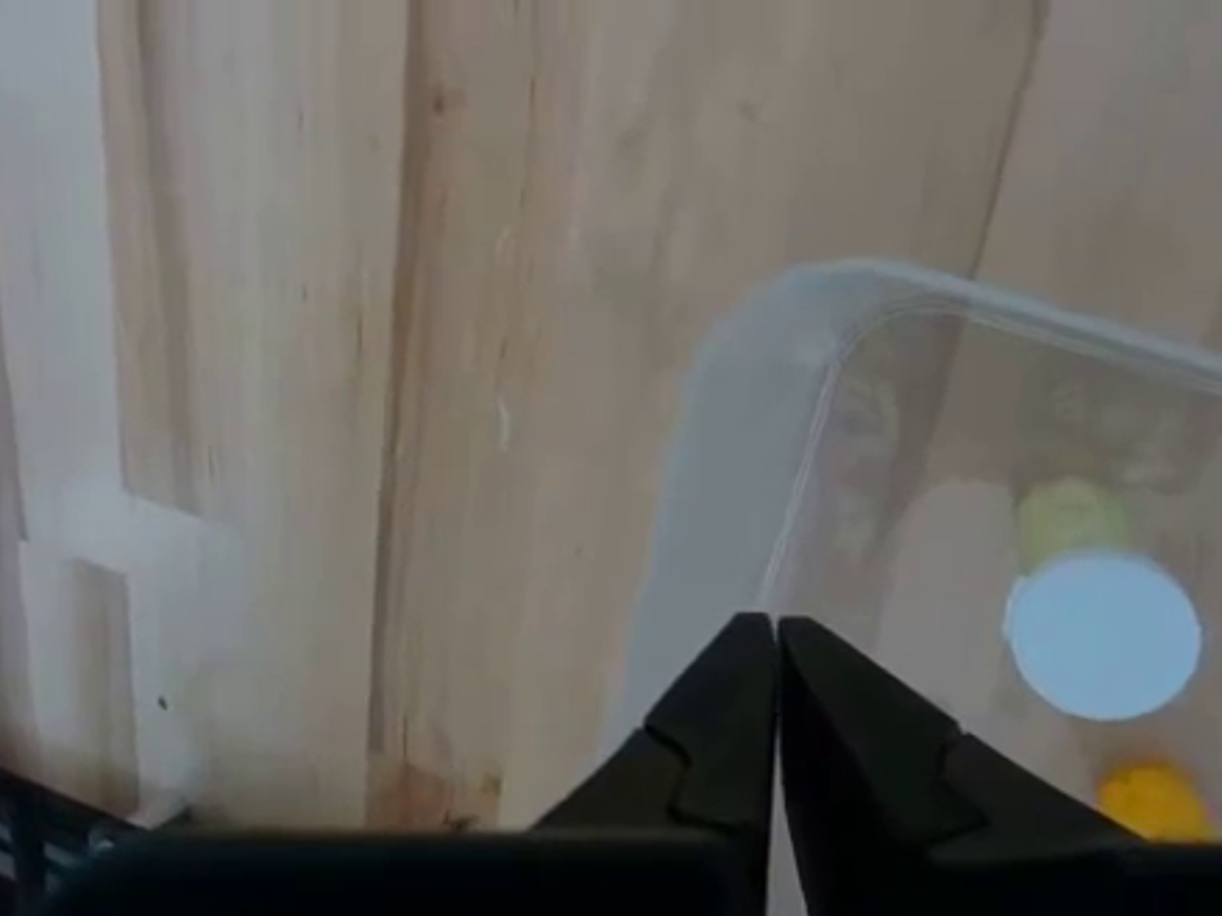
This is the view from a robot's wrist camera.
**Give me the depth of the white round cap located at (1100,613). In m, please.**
Somewhere near 0.139 meters.

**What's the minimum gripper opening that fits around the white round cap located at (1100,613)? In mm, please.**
27 millimeters wide.

